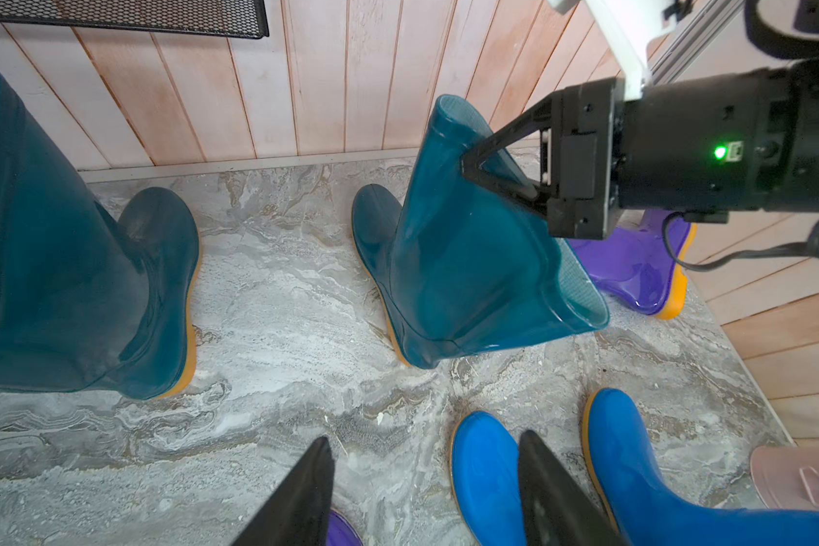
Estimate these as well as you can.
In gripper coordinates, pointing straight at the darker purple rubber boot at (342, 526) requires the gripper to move down.
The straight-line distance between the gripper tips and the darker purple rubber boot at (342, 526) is 12 inches.
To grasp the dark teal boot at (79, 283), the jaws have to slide left.
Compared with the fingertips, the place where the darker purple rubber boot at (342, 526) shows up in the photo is lower.
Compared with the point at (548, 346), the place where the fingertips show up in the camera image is lower.
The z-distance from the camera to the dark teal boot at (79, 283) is 8 inches.
